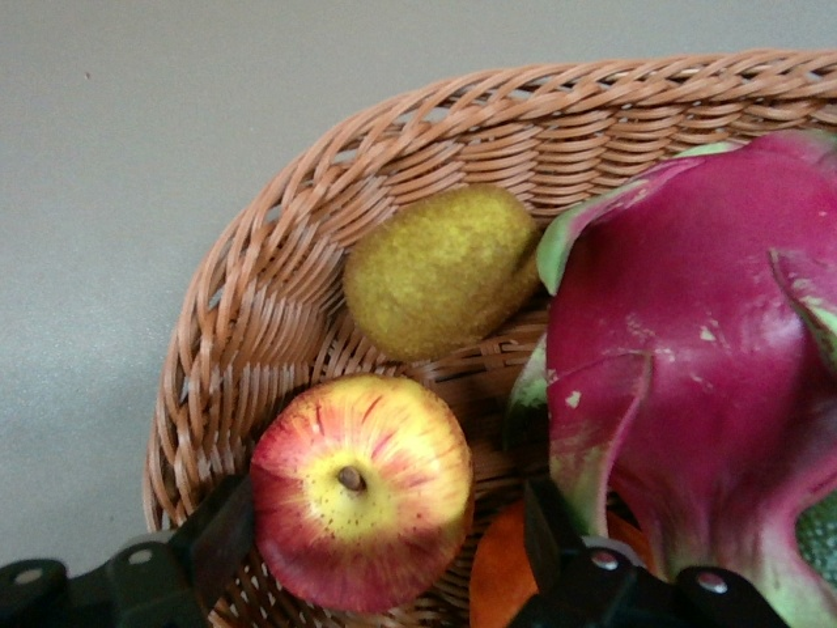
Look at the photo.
(1) If you sort the apple and the tangerine at (x=505, y=577) by x ascending, which is at index 0, the tangerine at (x=505, y=577) or the apple?
Solution: The apple.
(2) Which way does the apple slide in the picture if it's pulled toward the tangerine at (x=505, y=577), left or right?
Solution: Right.
(3) If the centre marker had to be moved to sit on the woven basket at (x=263, y=300), should the marker go right or left?
Solution: Left.
(4) Cutting away the image from the bottom up, is the rough yellow-green fruit at (x=441, y=270) gone before the apple?
Solution: No.
